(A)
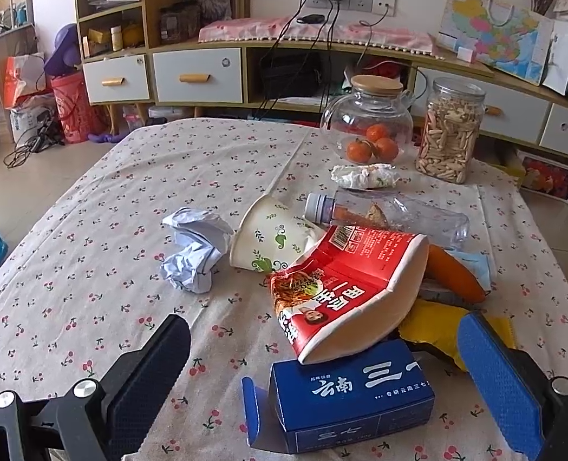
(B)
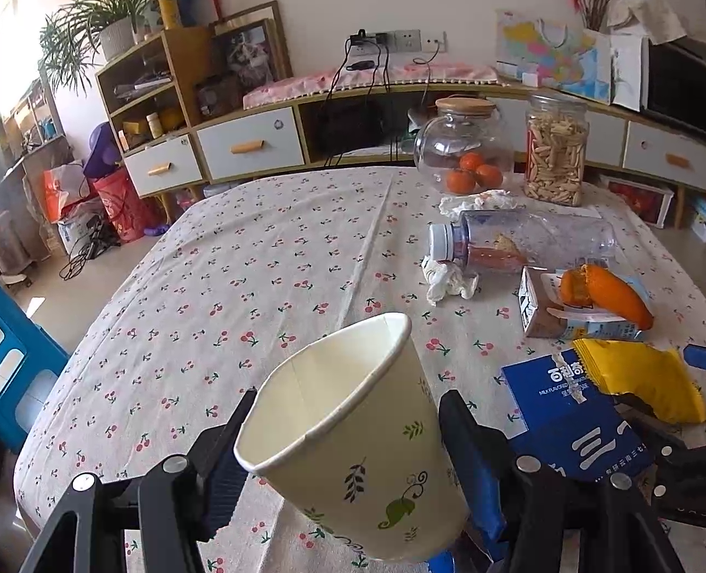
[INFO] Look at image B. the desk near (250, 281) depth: 34.6cm.
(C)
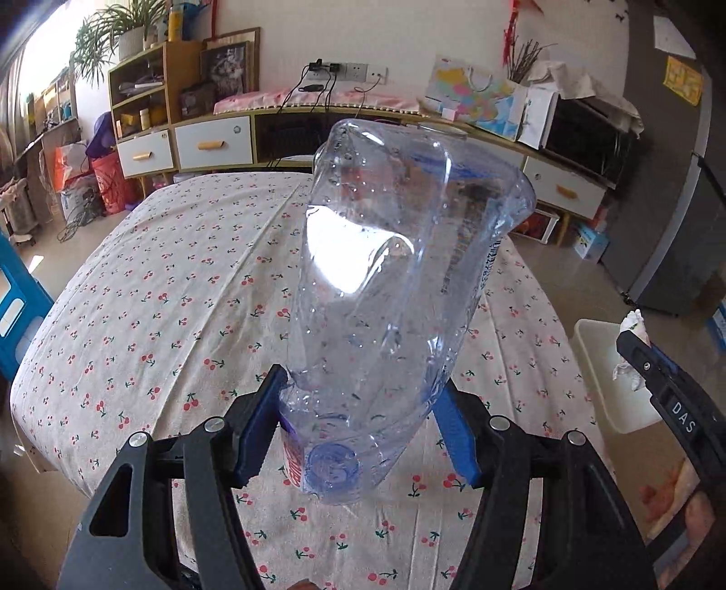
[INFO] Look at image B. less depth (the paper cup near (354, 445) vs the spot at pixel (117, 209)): The paper cup near (354, 445).
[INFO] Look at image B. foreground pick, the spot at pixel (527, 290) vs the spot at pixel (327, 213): The spot at pixel (527, 290).
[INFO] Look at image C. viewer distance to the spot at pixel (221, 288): 28.8cm.
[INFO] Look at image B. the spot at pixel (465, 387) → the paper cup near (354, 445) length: 16.5cm.
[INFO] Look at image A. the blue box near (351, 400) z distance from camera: 19.8cm.
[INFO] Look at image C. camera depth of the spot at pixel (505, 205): 7.0cm.
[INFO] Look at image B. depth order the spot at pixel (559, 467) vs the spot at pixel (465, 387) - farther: The spot at pixel (465, 387).
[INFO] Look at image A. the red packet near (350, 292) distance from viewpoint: 25.4cm.
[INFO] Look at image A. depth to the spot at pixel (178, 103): 114.9cm.
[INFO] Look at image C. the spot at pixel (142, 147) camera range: 83.3cm.
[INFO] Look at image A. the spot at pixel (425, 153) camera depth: 47.7cm.
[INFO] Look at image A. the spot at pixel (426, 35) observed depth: 90.2cm.
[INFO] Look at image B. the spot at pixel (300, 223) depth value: 42.4cm.
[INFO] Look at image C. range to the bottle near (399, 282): 7.7cm.
